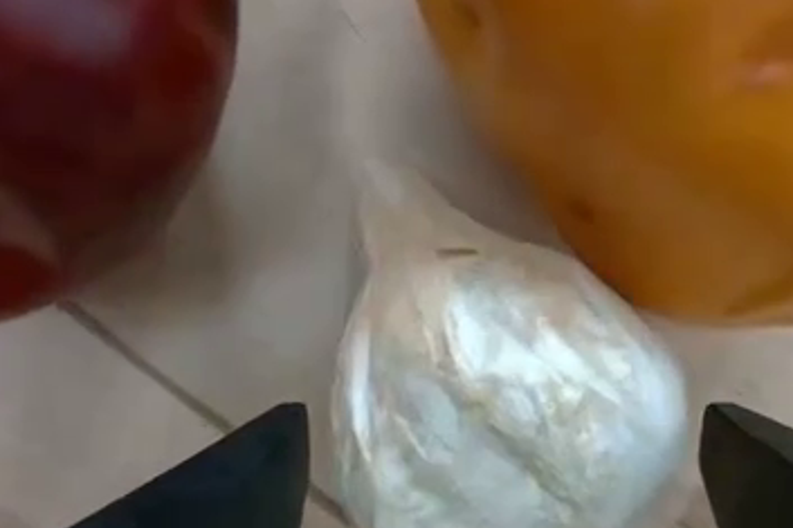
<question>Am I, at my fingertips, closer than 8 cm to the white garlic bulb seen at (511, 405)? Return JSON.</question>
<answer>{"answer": true}</answer>
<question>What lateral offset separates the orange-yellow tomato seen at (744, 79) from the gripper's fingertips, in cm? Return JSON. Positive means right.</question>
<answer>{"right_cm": 1.4}</answer>
